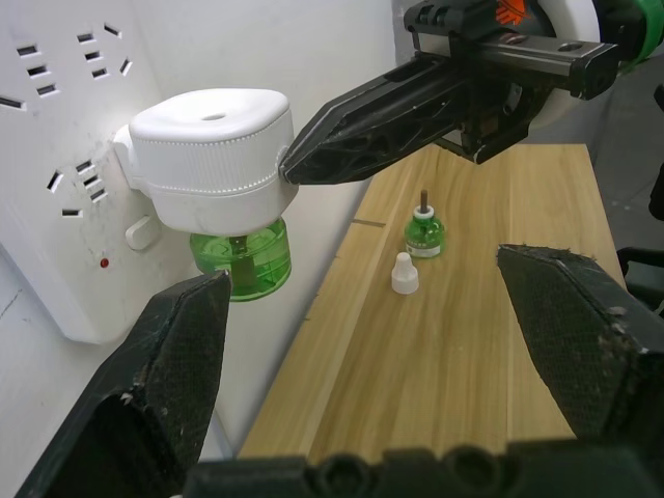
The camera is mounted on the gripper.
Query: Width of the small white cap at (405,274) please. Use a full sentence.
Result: From the image, the width of the small white cap at (405,274) is estimated at 27mm.
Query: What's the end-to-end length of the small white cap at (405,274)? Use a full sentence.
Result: Judging from the image, the small white cap at (405,274) is about 42mm long.
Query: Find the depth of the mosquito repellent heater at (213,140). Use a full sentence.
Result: The mosquito repellent heater at (213,140) sits 131mm from the camera.
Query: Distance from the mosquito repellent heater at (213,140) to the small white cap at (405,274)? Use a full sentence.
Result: Between the small white cap at (405,274) and the mosquito repellent heater at (213,140), the distance is 301mm.
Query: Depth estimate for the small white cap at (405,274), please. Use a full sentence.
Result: The photo places the small white cap at (405,274) at a depth of 405mm.
